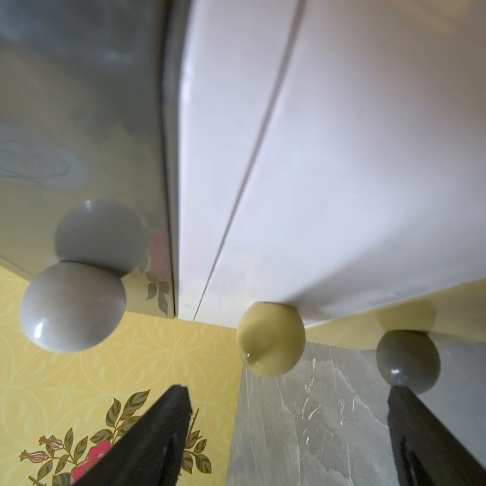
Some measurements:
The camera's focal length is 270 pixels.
Question: How much further along its pointing direction must the tool tip go to reach the level of the pale yellow knob at (271, 331)?
Answer: around 22 mm

Question: how much to nudge the hand left or right for the pale yellow knob at (271, 331)
Answer: left by 6 mm

